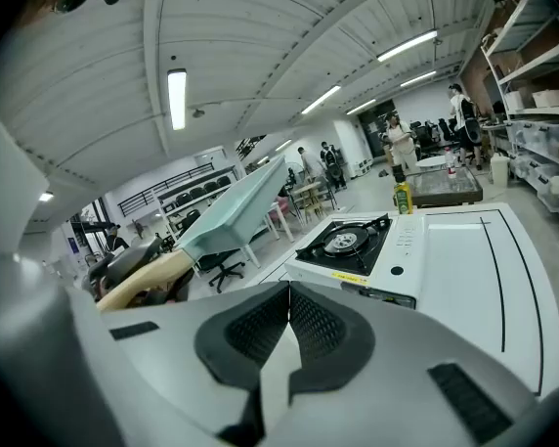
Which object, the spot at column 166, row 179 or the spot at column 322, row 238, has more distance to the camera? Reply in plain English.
The spot at column 166, row 179 is the more distant one.
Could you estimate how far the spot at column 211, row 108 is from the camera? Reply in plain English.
I'd estimate 2.37 metres.
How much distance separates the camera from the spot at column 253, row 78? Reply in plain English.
Looks like 1.91 metres.
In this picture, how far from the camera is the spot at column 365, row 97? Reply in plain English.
Close to 3.58 metres.
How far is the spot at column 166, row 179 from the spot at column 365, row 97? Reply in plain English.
It comes to 10.35 metres.
